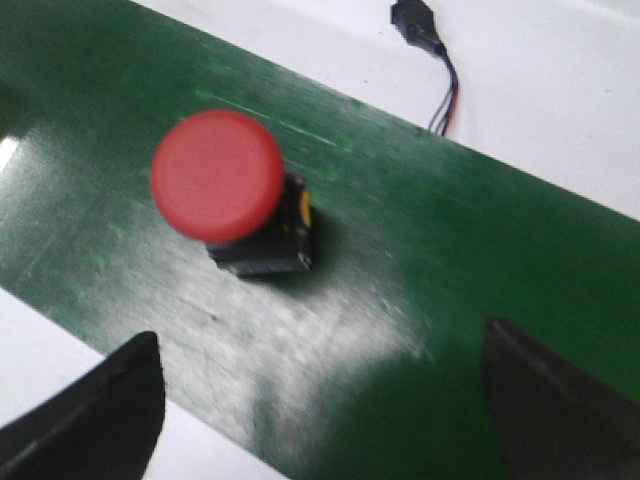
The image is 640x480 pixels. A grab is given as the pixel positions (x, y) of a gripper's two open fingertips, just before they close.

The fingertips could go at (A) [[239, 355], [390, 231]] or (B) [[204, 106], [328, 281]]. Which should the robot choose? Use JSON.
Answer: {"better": "B", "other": "misses"}

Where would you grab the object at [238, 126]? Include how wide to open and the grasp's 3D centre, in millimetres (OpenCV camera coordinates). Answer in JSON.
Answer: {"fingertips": [[169, 263], [311, 147]], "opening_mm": 61, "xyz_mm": [-27, -8, 164]}

